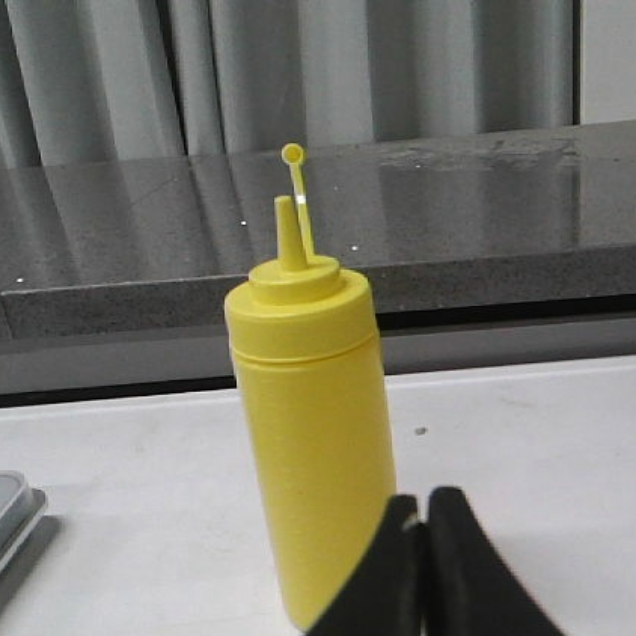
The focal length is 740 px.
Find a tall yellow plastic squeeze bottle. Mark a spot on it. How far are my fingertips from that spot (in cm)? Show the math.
Where the fingertips would meet: at (443, 548), depth ≈ 11.7 cm
Tall yellow plastic squeeze bottle: at (303, 335), depth ≈ 28.8 cm
Ahead = object depth − fingertip depth = 28.8 − 11.7 = 17.1 cm
Right of the fingertips ≈ -5.0 cm
Down from the fingertips ≈ -3.5 cm
Total distance = √(ahead² + right² + down²) = √(17.1² + (-5.0)² + (-3.5)²) = 18.2 cm
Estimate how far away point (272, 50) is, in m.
1.097
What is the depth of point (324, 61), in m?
1.107
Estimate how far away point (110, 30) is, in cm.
104.1
